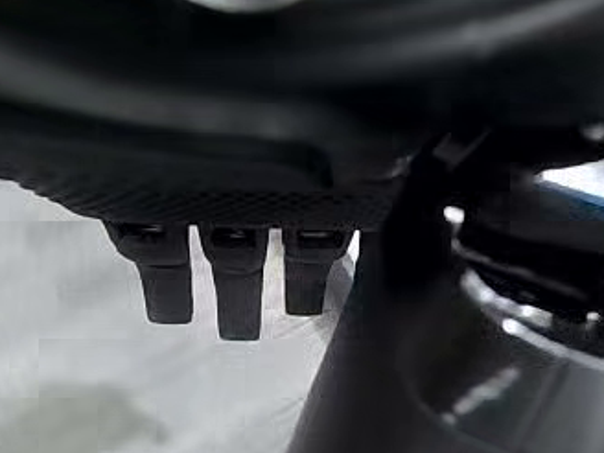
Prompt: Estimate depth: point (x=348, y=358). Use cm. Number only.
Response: 8.6

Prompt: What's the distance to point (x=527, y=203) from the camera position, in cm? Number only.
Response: 7.2

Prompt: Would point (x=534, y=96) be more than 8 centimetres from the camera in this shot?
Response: no

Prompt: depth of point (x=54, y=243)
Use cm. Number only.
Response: 60.8

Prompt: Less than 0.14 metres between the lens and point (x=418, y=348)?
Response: yes

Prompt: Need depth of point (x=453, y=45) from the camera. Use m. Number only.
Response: 0.057

